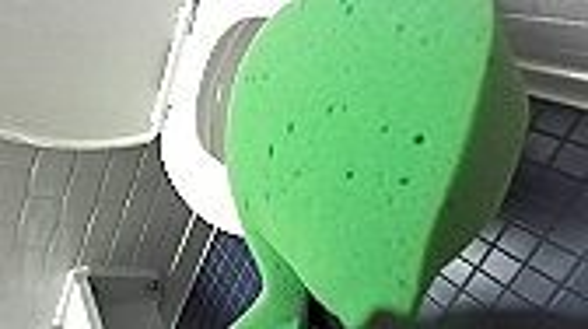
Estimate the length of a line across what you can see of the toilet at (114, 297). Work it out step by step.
True size ~ 29.8 cm
Endpoints: (64, 297), (159, 297)
Size in the image = 159 - 64 = 95 px
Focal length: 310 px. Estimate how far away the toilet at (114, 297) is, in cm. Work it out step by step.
Distance from the camera = focal length * true size / size in the image = 310 * 29.8 / 95 = 97.2 cm
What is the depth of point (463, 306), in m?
0.563
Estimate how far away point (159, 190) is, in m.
0.974
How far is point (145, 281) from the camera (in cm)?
104.5
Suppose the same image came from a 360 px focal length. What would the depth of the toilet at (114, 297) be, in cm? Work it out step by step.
Distance from the camera = focal length * true size / size in the image = 360 * 29.8 / 95 = 112.9 cm
